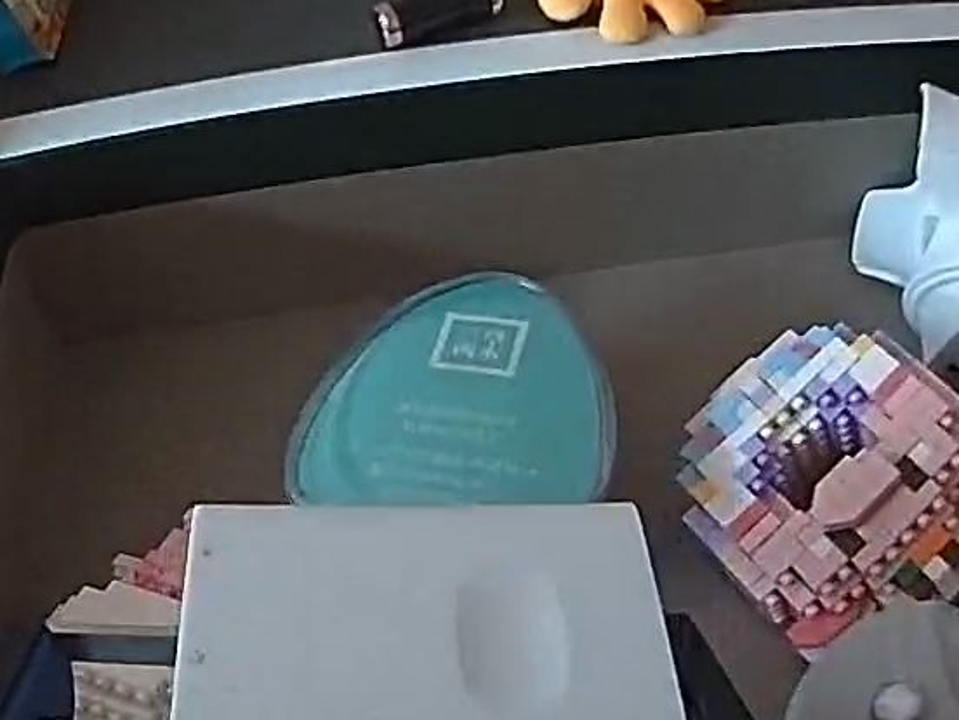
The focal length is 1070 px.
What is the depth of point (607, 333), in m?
0.234
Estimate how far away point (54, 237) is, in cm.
22.6
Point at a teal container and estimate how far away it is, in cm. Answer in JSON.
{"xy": [471, 399], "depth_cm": 18.2}
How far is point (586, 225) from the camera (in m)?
0.239
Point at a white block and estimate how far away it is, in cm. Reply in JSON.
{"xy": [414, 696], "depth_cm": 9.4}
